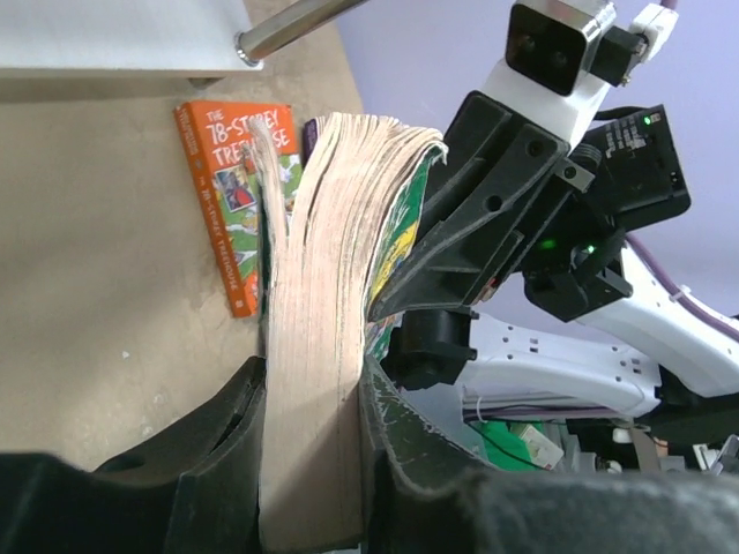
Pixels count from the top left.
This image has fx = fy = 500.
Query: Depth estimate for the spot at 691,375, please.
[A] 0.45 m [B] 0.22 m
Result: A
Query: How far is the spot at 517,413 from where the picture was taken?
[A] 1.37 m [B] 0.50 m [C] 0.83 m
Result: C
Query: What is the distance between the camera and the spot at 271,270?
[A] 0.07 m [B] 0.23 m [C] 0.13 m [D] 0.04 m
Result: C
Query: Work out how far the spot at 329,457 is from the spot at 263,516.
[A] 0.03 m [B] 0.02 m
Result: B
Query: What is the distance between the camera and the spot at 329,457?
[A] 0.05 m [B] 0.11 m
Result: B
